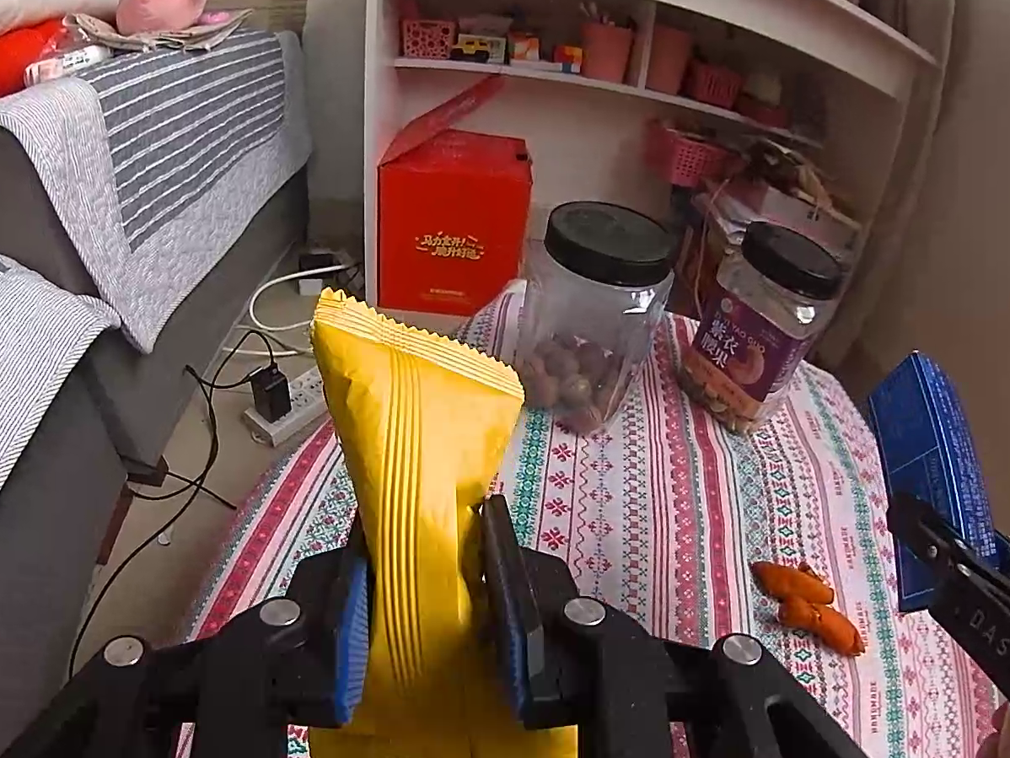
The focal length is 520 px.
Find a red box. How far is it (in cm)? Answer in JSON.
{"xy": [453, 203], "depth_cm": 84.5}
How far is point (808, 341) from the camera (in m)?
0.34
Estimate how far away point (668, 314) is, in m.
0.53
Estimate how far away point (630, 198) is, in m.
1.16
